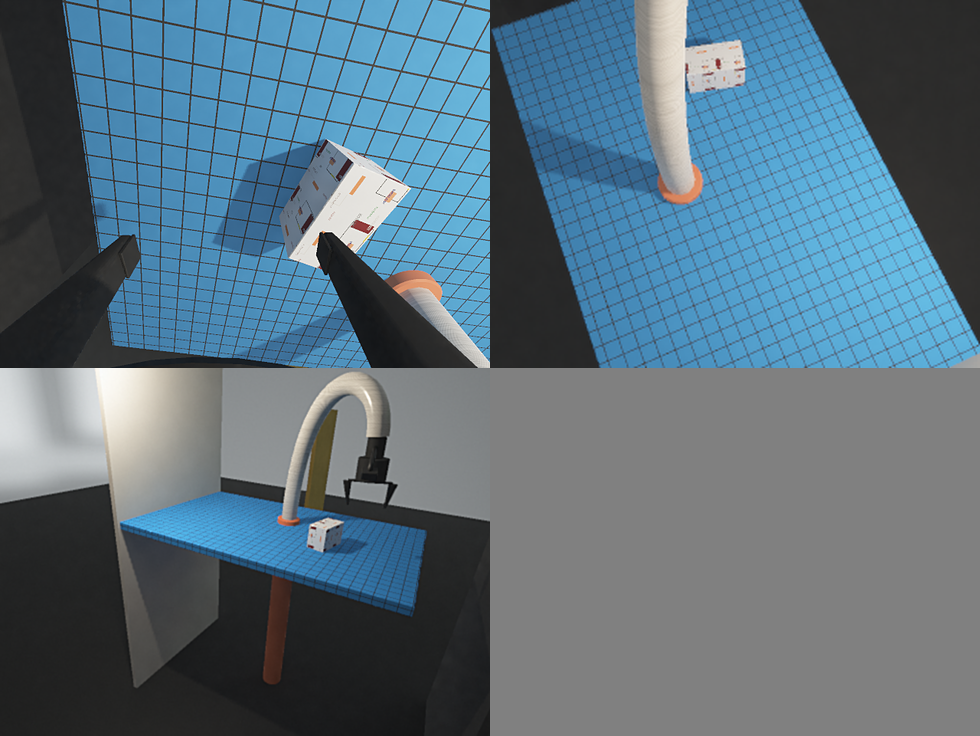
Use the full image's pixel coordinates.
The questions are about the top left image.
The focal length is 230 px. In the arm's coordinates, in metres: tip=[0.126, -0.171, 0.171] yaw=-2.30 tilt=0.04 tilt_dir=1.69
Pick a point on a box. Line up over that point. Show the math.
Box: at (338, 202)
Going straight down, the gripper lands at: (239, 149)
Error right in the image ~ 0.095 m
Error up in the image ~ -0.024 m
Image right, in the arm's axes = (cos(yaw), sin(yaw)) = (cos(-2.30), sin(-2.30)) = (-0.666, -0.746)
Image up, in the arm's axes = (-sin(yaw), cos(yaw)) = (0.746, -0.666)
Move = error right * image right + error up * image up = 0.095 * (-0.666, -0.746) + (-0.024) * (0.746, -0.666) = (-0.081, -0.055) m
Target = tip + move = (0.126, -0.171) + (-0.081, -0.055) = (0.045, -0.226) m
Distance to move = sqrt((-0.081)**2 + (-0.055)**2) = 0.098 m
Lined up to begin with (within 0.02 m)? 0.098 >= 0.02, so no
